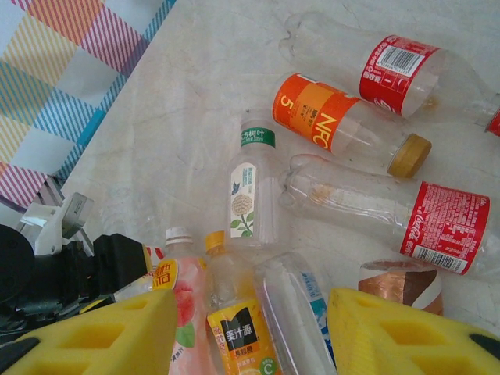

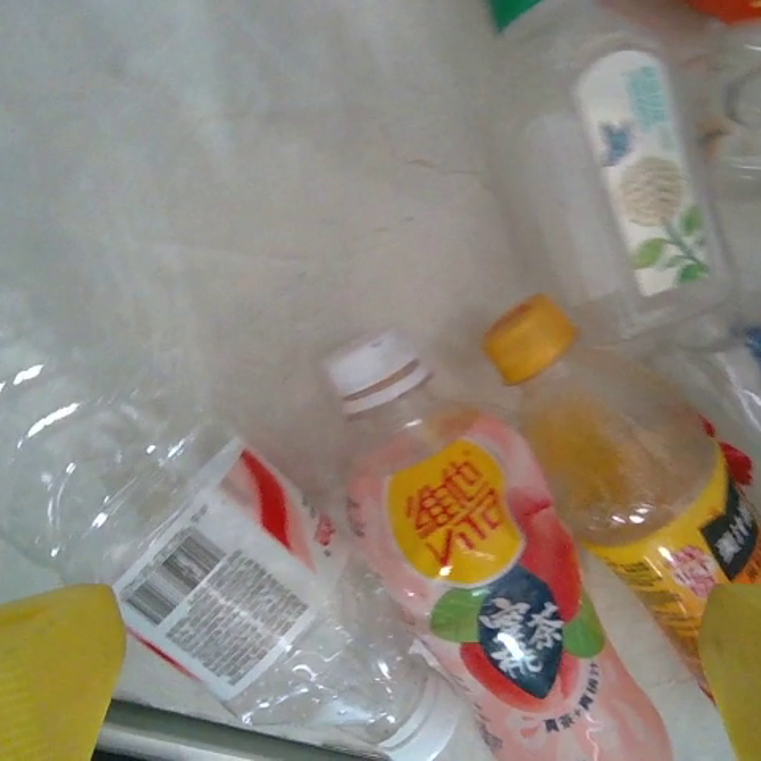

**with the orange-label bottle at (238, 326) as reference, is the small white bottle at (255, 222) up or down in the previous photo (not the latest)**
up

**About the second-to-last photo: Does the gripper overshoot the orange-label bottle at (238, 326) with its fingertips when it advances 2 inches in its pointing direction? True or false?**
false

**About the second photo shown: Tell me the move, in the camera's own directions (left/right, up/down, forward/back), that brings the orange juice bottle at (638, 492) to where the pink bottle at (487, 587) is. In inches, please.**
left: 2.1; down: 0.9; back: 1.0

